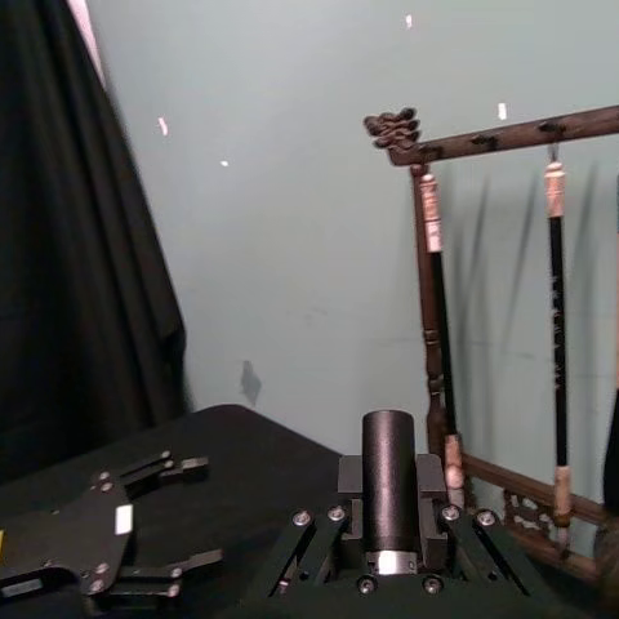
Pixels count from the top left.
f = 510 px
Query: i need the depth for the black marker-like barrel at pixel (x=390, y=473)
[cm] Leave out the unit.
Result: 14.8
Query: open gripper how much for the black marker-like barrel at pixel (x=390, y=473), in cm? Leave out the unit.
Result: 1.5
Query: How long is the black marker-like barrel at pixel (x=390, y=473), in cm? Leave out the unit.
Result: 4.0
